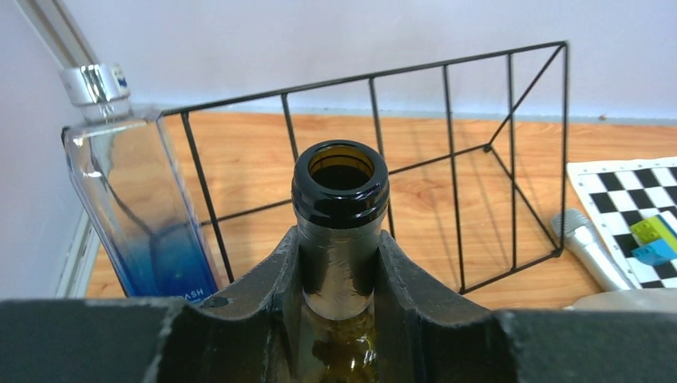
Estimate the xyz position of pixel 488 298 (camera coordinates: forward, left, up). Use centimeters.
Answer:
(44.8, -18.8, -13.5)

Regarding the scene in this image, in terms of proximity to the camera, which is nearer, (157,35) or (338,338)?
(338,338)

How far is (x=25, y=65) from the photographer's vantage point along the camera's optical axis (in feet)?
1.259

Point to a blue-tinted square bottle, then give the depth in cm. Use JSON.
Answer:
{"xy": [136, 207], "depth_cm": 23.7}

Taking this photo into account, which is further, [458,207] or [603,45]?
[603,45]

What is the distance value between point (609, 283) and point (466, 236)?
0.190m

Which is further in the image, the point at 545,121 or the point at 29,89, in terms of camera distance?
the point at 545,121

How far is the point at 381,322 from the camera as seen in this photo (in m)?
0.110

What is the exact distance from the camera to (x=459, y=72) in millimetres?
553

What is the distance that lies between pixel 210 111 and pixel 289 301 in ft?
1.752

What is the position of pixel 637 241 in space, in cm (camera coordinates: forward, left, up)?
(52.1, -44.7, -7.1)

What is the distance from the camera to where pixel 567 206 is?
21.25 inches

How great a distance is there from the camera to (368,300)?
13.1 centimetres

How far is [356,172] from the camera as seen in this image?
0.108 m

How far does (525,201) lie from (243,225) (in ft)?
1.377

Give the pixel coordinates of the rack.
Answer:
(453,156)

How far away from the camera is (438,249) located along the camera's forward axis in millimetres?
475

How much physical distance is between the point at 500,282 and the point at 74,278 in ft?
1.838

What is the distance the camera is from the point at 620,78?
596mm
